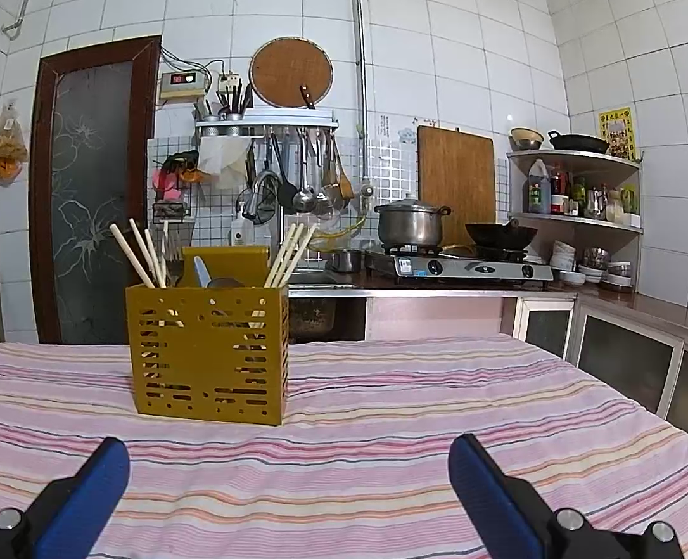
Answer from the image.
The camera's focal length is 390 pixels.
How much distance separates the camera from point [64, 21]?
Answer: Depth: 128.2 cm.
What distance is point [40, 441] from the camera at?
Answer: I'd say 24.9 cm.
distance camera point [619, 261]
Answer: Roughly 165.3 cm.
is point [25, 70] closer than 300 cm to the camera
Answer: Yes
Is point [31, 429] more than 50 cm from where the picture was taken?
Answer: No
